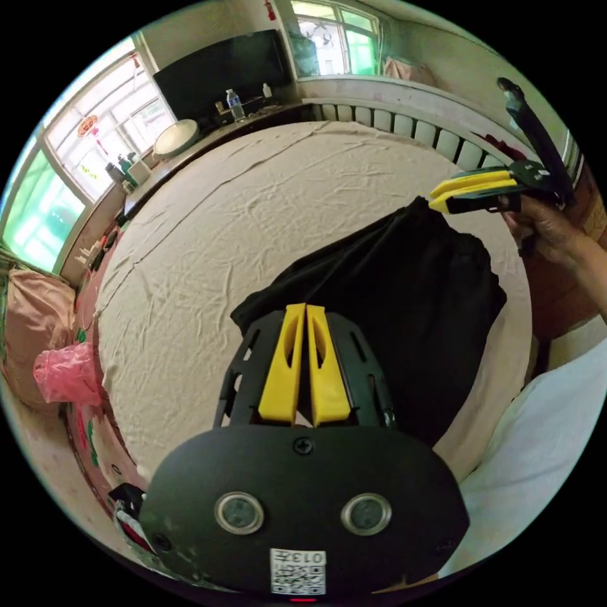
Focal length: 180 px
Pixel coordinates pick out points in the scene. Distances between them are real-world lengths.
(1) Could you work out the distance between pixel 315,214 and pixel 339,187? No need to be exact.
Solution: 12 centimetres
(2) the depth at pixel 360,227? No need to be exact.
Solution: 32 centimetres
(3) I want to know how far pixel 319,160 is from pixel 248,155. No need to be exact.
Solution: 34 centimetres
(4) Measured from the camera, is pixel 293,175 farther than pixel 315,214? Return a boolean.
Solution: true
